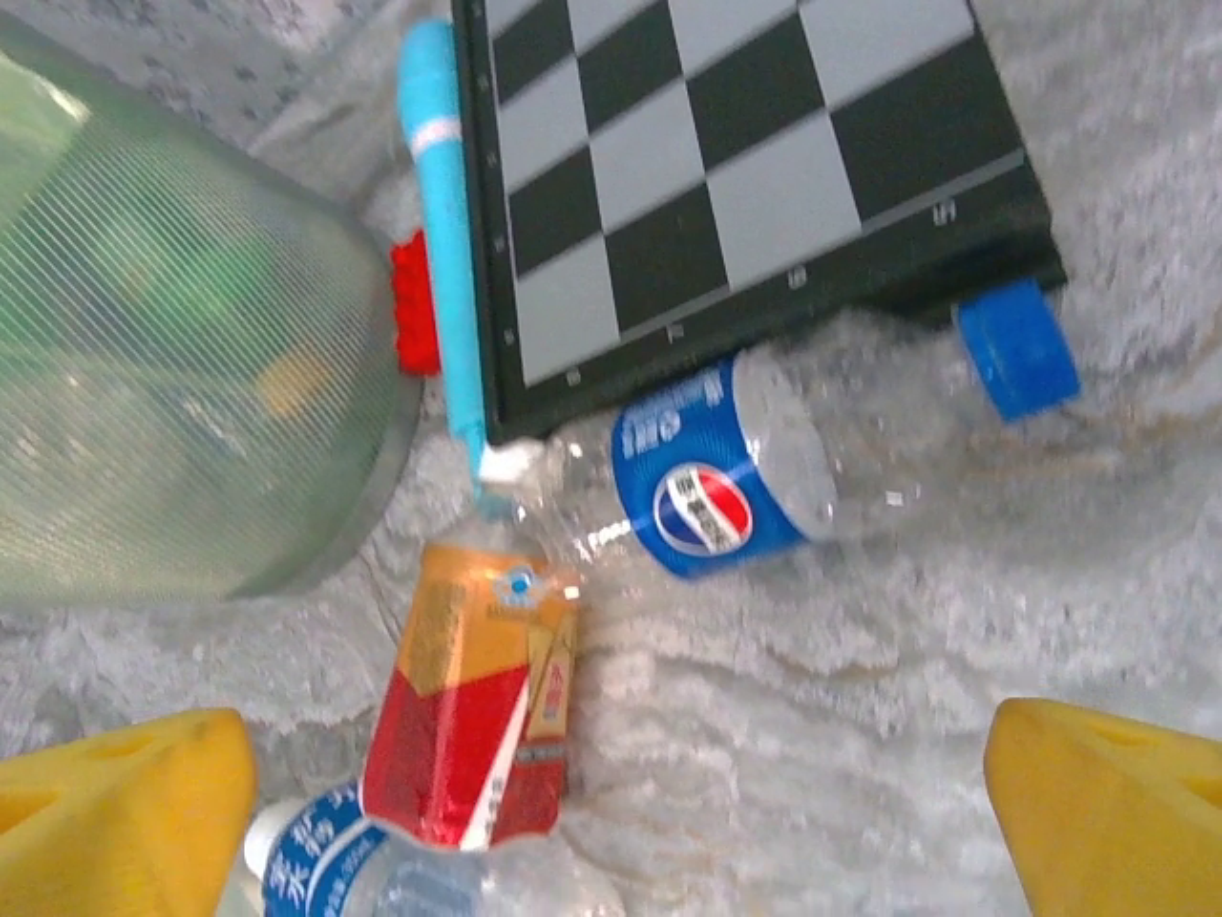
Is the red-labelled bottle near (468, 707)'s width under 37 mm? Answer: nope
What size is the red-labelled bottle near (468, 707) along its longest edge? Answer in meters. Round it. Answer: about 0.09 m
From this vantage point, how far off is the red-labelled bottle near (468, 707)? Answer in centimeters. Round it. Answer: about 23 cm
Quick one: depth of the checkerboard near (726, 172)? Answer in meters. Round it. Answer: about 0.22 m
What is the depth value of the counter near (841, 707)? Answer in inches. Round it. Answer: about 9 in
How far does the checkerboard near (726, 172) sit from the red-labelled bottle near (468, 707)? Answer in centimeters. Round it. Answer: about 18 cm
